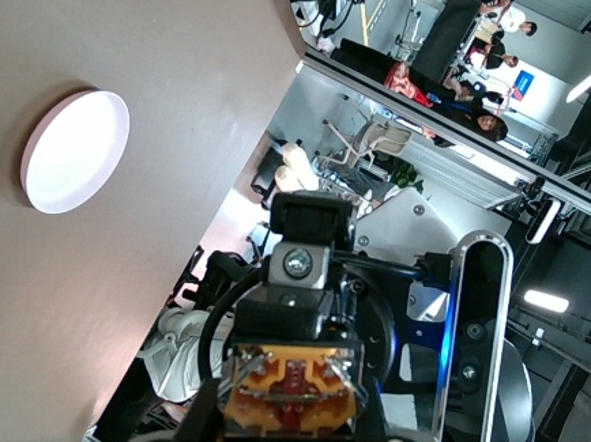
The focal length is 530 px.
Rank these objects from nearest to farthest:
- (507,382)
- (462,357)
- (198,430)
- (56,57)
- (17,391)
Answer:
(198,430)
(462,357)
(507,382)
(56,57)
(17,391)

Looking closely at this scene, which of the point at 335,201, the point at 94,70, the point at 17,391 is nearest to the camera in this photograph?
the point at 335,201

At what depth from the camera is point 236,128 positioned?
122.9 centimetres

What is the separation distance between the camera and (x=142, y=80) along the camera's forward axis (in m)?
0.787

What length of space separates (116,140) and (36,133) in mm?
153

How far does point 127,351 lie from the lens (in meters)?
1.294

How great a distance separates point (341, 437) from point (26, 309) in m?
0.810

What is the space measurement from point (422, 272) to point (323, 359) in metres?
0.158

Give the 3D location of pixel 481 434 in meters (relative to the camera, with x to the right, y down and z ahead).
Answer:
(0.095, 0.109, 0.265)

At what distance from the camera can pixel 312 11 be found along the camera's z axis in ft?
4.010

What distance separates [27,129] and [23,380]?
495 millimetres

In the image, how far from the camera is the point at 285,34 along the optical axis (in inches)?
47.63

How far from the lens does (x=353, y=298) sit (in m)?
0.284

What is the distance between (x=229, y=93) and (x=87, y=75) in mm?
440

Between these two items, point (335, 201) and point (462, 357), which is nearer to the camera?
point (335, 201)

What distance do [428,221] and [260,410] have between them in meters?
0.227

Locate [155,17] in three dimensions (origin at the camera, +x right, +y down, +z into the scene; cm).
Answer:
(-19.5, -28.7, 74.1)

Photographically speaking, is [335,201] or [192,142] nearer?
[335,201]

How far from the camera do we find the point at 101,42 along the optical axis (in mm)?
666

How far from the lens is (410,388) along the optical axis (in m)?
0.296

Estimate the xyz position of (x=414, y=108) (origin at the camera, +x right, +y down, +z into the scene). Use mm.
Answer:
(293, -277, 1274)

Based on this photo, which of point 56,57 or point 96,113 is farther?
point 96,113

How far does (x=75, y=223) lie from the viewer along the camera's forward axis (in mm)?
821
